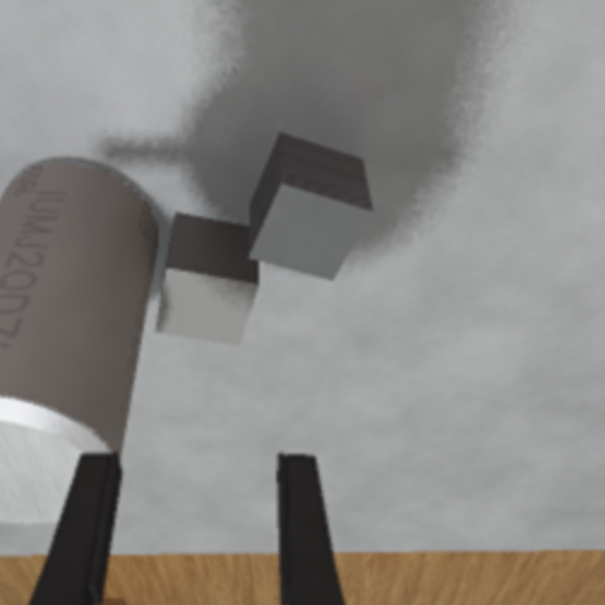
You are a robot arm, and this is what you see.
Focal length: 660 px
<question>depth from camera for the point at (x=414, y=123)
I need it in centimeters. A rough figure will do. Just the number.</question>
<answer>25</answer>
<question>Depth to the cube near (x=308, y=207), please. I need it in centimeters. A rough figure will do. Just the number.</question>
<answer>23</answer>
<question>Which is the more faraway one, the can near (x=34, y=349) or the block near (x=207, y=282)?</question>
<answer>block</answer>
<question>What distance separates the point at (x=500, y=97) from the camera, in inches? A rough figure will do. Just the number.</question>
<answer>10</answer>
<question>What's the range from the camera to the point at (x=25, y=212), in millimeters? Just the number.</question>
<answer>226</answer>
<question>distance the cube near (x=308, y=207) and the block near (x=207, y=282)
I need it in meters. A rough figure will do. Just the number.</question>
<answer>0.05</answer>
